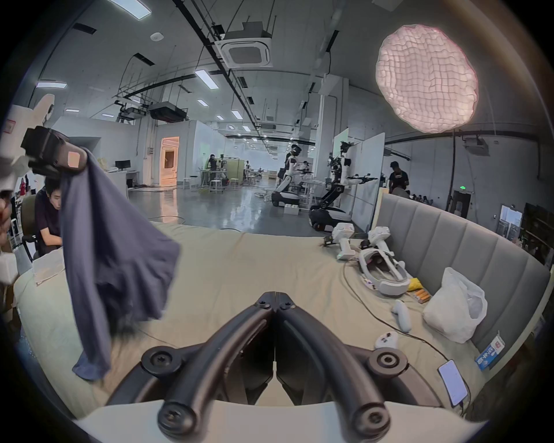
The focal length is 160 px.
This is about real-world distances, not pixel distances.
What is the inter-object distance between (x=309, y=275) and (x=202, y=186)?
636.0 centimetres

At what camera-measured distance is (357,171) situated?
3142mm

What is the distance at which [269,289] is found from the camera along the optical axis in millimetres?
537

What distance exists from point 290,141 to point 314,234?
533.5 cm

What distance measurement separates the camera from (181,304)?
1.305 ft

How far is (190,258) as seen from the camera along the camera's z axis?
0.648 m

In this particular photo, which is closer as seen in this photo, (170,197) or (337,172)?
(337,172)

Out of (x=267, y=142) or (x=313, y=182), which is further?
(x=267, y=142)

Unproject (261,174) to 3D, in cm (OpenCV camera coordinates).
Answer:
(-62.6, -193.3, 648.4)

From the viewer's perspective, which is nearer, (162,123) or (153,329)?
(153,329)

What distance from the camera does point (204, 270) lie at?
0.582 metres

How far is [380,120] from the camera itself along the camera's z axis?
5.202m

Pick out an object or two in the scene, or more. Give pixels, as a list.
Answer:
- grey padded headboard (449, 239)
- seated person (45, 215)
- white plastic bag (456, 305)

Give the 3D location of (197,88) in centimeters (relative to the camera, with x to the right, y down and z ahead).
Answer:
(-315.6, -527.7, 452.7)

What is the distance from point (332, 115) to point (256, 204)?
4.366 meters

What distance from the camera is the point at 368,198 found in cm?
261.4

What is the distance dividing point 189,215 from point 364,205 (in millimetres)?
3303

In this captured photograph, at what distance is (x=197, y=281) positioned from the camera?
514 mm
